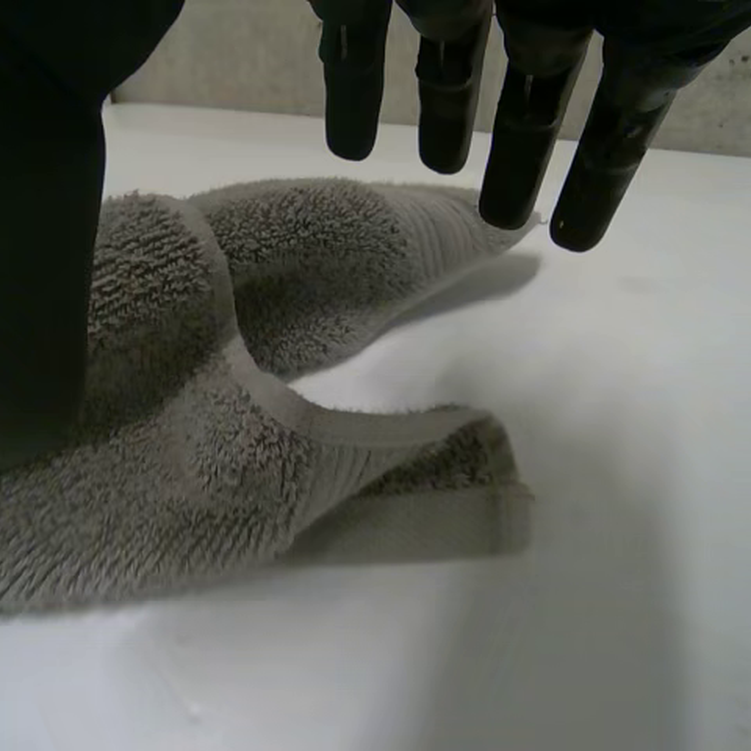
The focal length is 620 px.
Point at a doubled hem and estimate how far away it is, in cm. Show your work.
Pixel: (445, 524)
Opposite edges: (302, 537), (529, 518)
Span in the image = √((529 − 302)² + (537 − 518)²) = 228 px
True span ≈ 7.1 cm
Distance = focal length × true span ÷ span in the image = 620 × 7.1 ÷ 228 = 19.3 cm
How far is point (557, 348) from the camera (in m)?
0.27
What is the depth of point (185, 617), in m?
0.17
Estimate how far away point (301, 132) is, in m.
0.68
